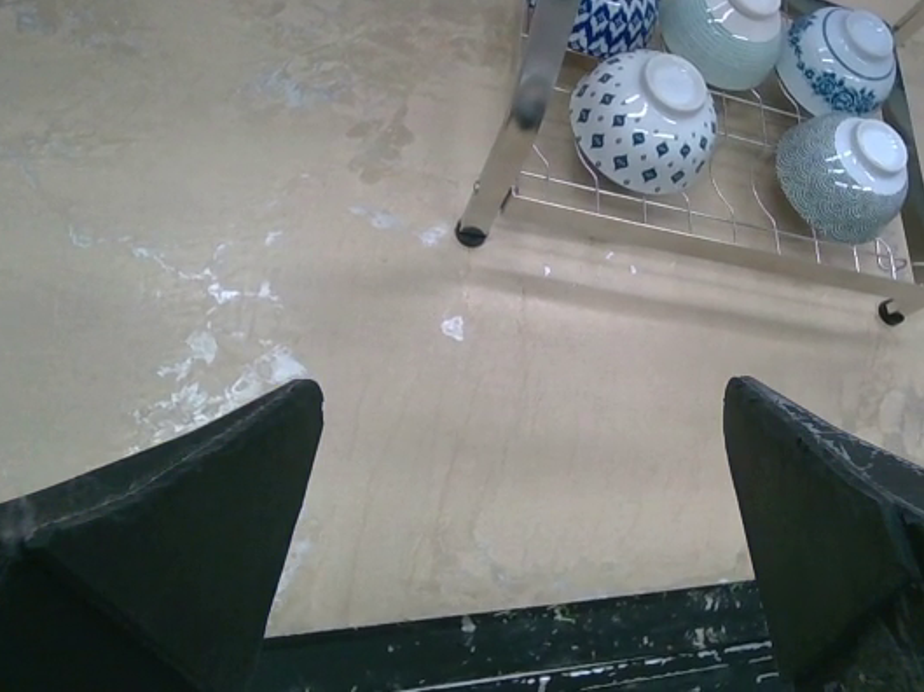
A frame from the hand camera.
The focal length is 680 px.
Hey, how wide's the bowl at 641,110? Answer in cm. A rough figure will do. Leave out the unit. 10
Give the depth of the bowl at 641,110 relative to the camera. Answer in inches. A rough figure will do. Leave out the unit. 19
